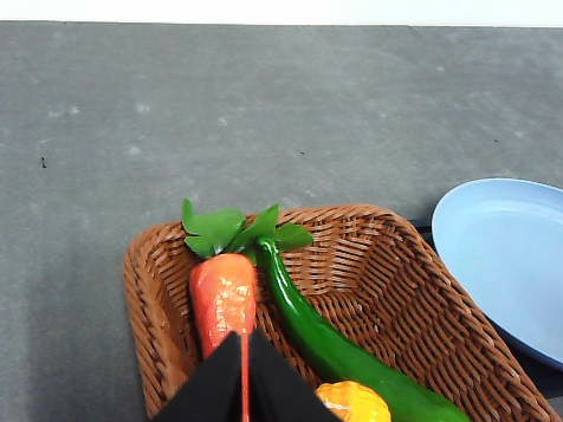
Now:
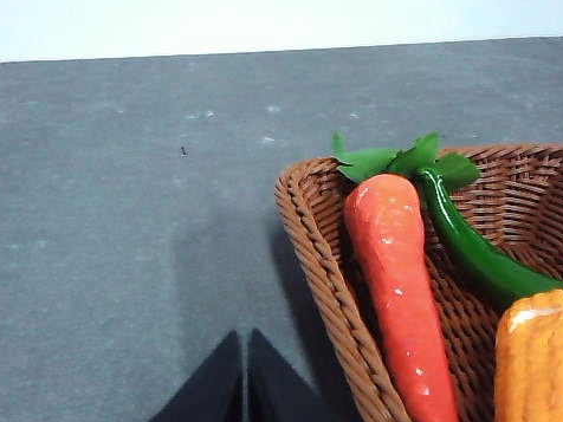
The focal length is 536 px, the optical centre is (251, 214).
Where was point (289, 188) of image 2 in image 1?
[135, 268]
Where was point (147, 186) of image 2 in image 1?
[1, 212]
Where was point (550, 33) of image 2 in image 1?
[417, 22]
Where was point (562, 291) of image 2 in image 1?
[354, 384]
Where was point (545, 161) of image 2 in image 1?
[370, 222]
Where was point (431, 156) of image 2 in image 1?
[271, 225]
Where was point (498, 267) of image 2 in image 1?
[317, 335]
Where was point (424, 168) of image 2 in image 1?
[263, 239]
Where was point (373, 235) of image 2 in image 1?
[209, 320]
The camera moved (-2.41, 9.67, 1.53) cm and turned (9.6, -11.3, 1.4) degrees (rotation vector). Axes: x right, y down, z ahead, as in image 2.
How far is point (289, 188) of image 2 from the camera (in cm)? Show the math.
Match in image 1: (135, 268)
Lens distortion: small
Without the rotation = (135, 268) rotated by (-9.6, 11.3, -1.4) degrees = (243, 361)
Shift in y = 361 - 188 = 173 px
Pixels from centre = 361 - 214 = 147 px
Depth = (focal length × move down - pixels from centre × move ahead) / shift = (536 × 9.67 - 147 × 1.53) / 173 = (5183.12 - 224.91) / 173 = 4958.21 / 173 = 28.7 cm
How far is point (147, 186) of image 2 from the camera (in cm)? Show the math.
Match in image 1: (1, 212)
Lens distortion: small
Without the rotation = (1, 212) rotated by (-9.6, 11.3, -1.4) degrees = (119, 305)
Shift in y = 305 - 186 = 119 px
Pixels from centre = 305 - 214 = 91 px
Depth = (focal length × move down - pixels from centre × move ahead) / shift = (536 × 9.67 - 91 × 1.53) / 119 = (5183.12 - 139.23) / 119 = 5043.89 / 119 = 42.4 cm
